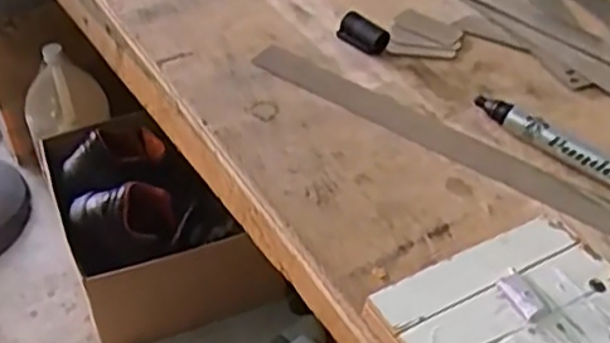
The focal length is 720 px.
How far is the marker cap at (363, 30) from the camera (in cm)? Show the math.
Opposite edges: (340, 20), (386, 48)
Physical span: about 3.8 cm
Span in the image = sqrt((386 - 340)^2 + (48 - 20)^2) = 54 px
Distance from the camera = focal length * physical span / span in the image = 720 * 3.8 / 54 = 50.7 cm
